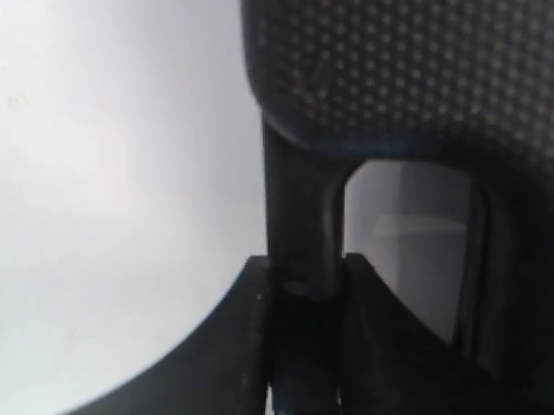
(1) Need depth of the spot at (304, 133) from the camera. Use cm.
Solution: 7.6
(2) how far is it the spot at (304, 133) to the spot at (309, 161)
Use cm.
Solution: 1.6
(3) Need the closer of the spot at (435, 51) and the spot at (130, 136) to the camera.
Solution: spot at (435, 51)
